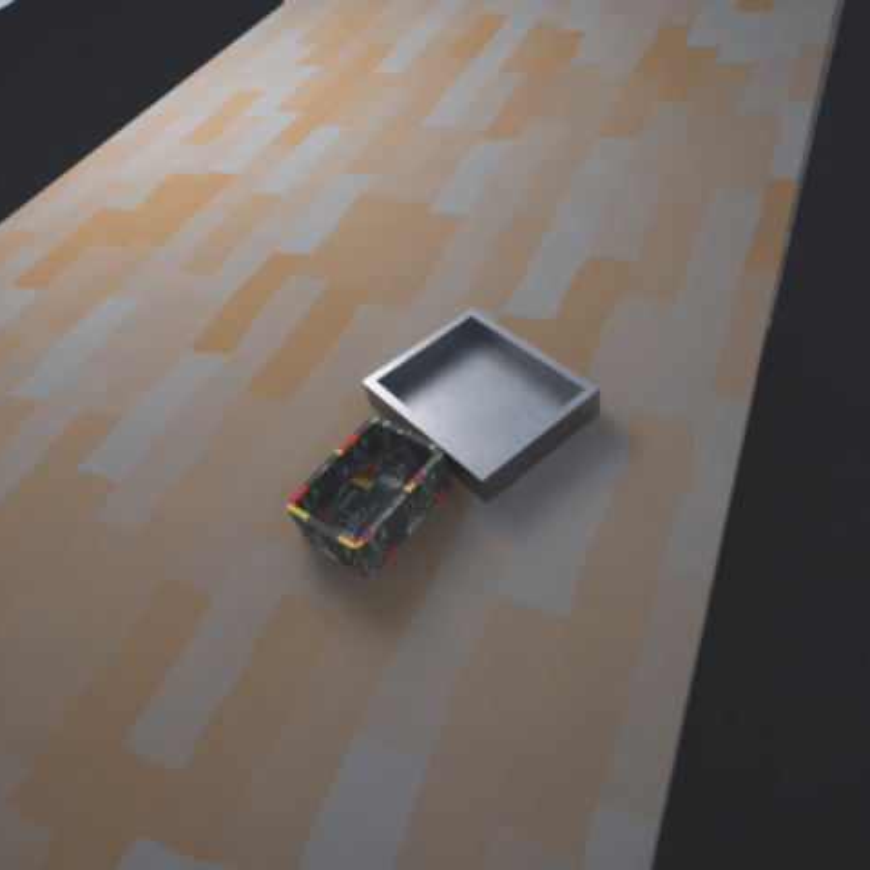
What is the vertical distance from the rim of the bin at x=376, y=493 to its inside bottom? approx. 0.036 metres
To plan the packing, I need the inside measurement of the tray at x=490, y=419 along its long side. approx. 0.155 metres
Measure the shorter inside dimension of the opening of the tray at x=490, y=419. approx. 0.122 metres
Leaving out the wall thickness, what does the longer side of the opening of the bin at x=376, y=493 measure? approx. 0.104 metres
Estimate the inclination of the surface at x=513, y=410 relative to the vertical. approx. 90°
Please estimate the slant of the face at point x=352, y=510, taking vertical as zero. approx. 90°
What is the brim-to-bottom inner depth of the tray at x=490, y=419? approx. 0.024 metres
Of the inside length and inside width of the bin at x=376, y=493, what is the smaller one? approx. 0.071 metres
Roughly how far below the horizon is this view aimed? approx. 48°
